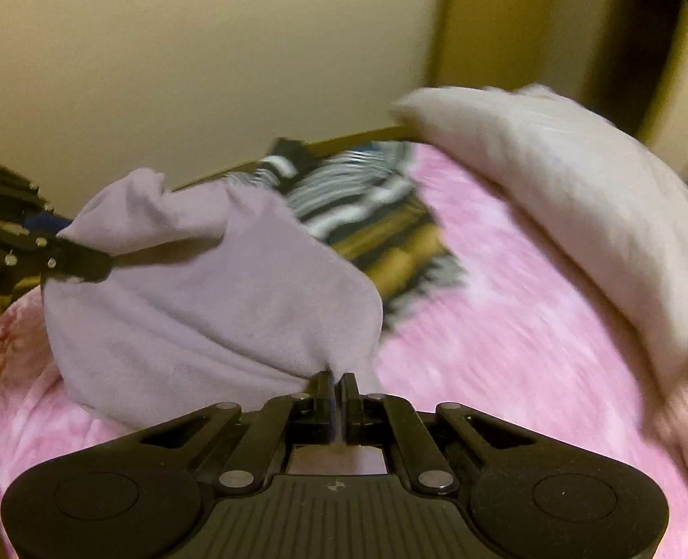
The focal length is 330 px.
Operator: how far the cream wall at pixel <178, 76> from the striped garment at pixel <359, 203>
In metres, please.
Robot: 1.034
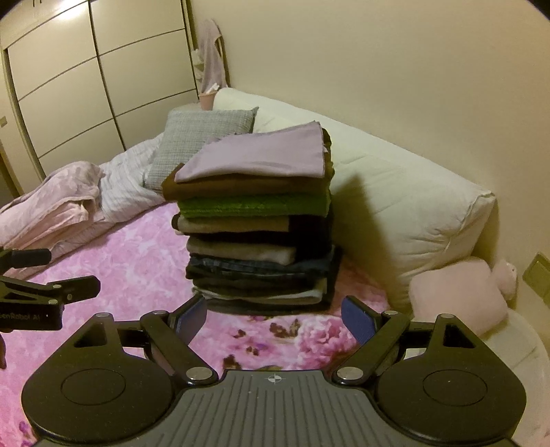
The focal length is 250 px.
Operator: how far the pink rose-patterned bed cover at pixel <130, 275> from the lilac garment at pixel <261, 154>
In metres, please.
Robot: 0.595
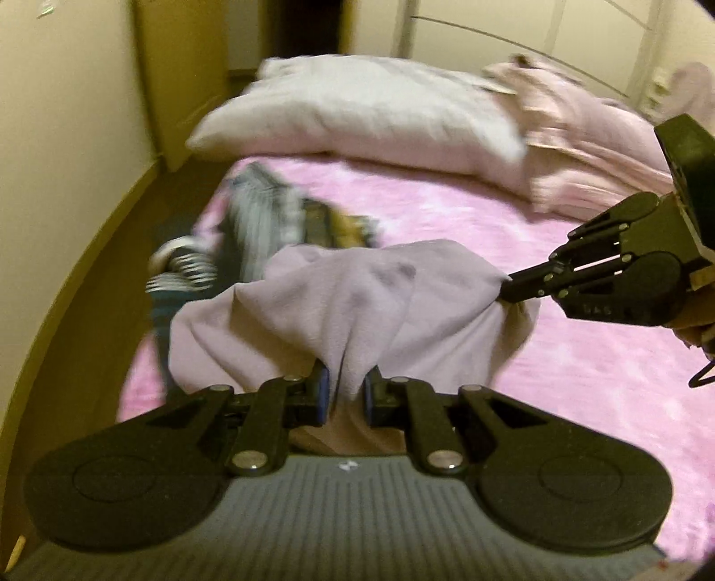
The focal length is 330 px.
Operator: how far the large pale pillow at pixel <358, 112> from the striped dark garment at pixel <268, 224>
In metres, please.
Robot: 0.270
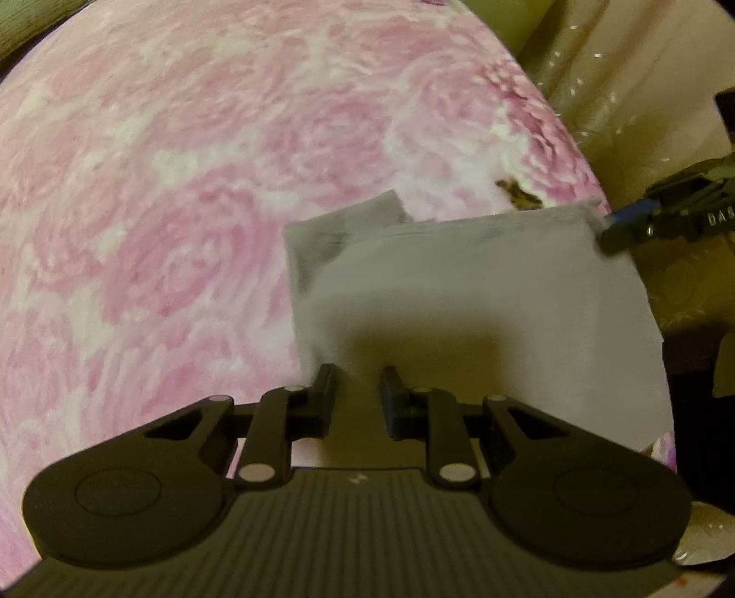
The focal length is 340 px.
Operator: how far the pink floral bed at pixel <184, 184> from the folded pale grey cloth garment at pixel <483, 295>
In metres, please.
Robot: 0.195
